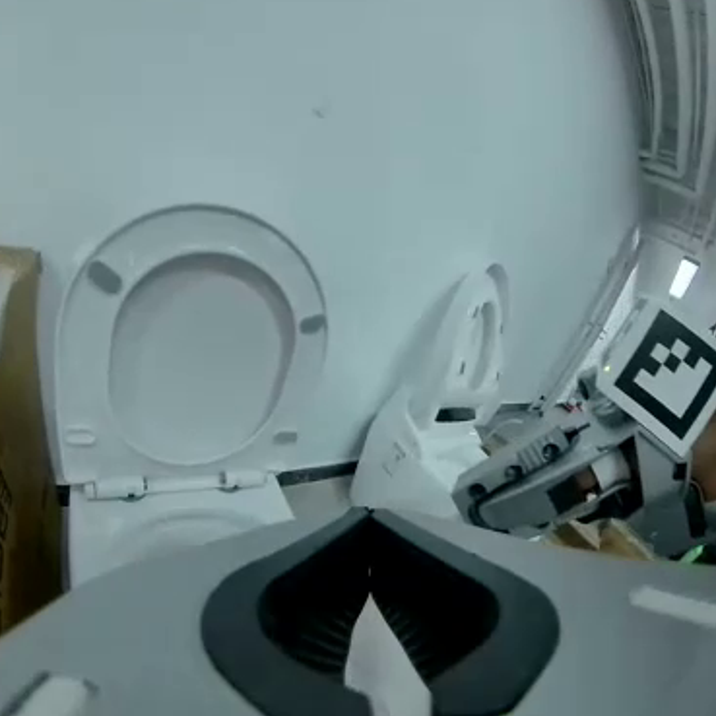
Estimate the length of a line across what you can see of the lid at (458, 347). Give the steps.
Physical size ≈ 42.4 cm
Opposite edges: (453, 409), (464, 277)
Size in pixels = √((464 - 453)² + (409 - 277)²) = 132 px
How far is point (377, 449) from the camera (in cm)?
97.2
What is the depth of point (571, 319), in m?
1.92
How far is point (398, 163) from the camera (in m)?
0.59
